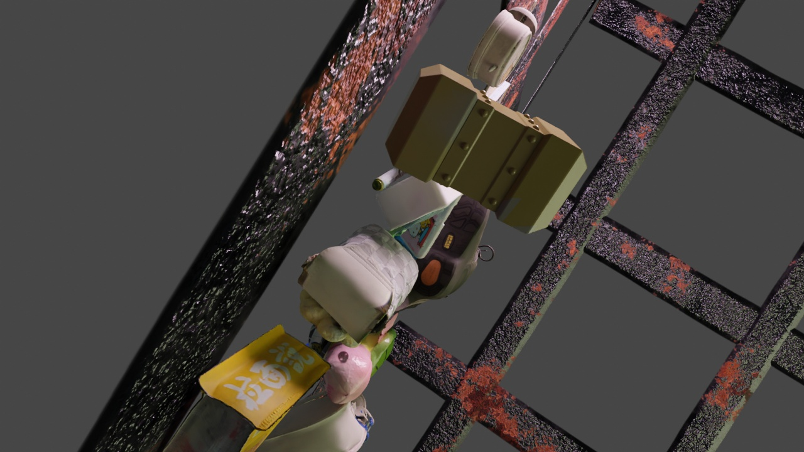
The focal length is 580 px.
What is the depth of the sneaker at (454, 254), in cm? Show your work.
Opposite edges: (482, 205), (415, 300)
Physical span across the view ≈ 19.9 cm
Apparent span = √((482 - 415)² + (300 - 205)²) = 116 px
Distance = focal length × physical span / apparent span = 580 × 19.9 / 116 = 99.5 cm
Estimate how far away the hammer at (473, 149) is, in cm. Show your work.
Opposite edges: (403, 107), (568, 196)
Physical span across the view ≈ 23.3 cm
Apparent span = √((568 - 403)² + (196 - 107)²) = 187 px
Distance = focal length × physical span / apparent span = 580 × 23.3 / 187 = 72.3 cm
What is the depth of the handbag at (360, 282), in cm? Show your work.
Opposite edges: (326, 312), (397, 242)
Physical span across the view ≈ 12.3 cm
Apparent span = √((397 - 326)² + (312 - 242)²) = 100 px
Distance = focal length × physical span / apparent span = 580 × 12.3 / 100 = 71.3 cm
